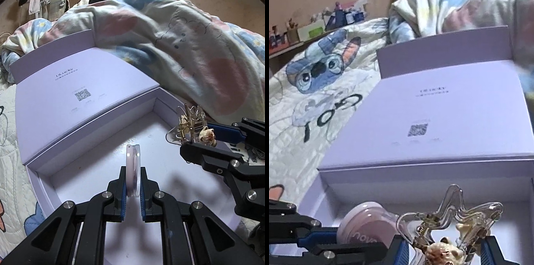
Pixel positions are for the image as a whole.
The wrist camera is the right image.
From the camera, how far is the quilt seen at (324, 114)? 51.1 centimetres
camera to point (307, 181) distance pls 33.8 centimetres
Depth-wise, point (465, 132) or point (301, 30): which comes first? Point (465, 132)
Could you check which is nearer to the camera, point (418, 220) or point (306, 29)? Point (418, 220)
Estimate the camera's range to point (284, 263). 10.2 centimetres
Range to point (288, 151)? 44.1 centimetres
